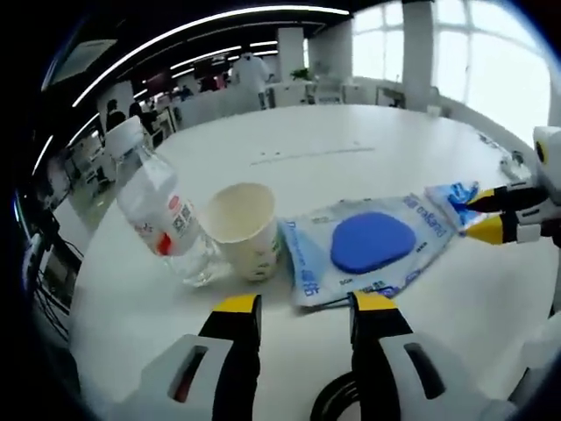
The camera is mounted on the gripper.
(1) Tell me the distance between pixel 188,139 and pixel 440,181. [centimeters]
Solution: 83.2 centimeters
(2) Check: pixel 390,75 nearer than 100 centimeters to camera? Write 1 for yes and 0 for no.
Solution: 0
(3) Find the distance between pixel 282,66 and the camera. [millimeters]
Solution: 3856 millimeters
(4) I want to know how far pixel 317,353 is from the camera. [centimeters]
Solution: 12.8 centimeters
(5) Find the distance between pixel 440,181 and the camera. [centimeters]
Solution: 30.5 centimeters
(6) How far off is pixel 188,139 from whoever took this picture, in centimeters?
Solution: 60.1 centimeters
